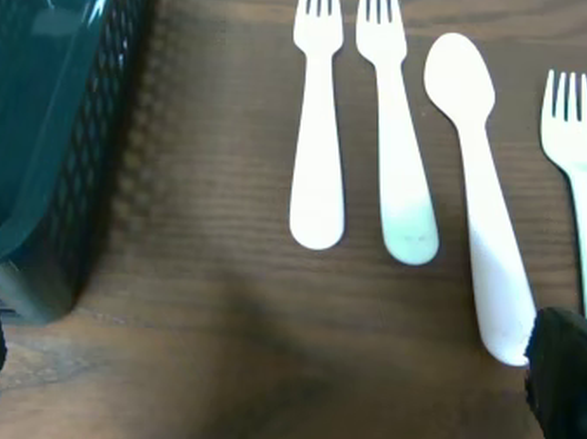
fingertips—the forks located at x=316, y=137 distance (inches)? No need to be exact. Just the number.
7
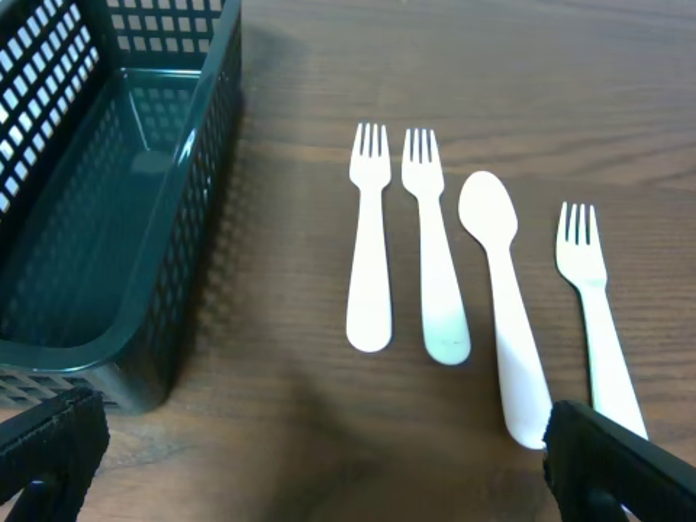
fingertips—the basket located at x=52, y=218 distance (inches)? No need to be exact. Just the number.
10
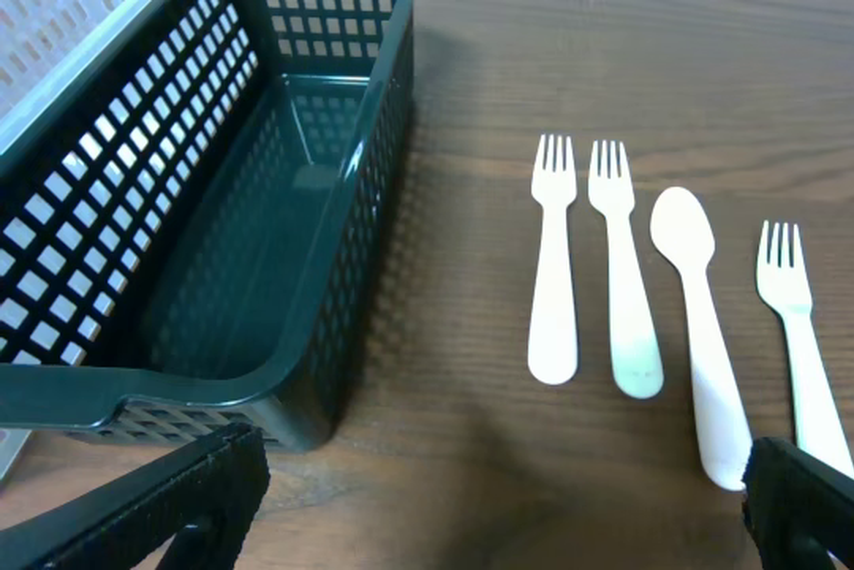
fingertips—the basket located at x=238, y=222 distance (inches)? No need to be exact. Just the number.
10
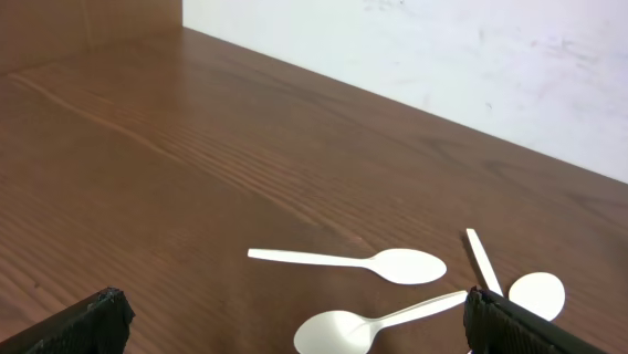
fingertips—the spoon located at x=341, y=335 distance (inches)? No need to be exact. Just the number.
7
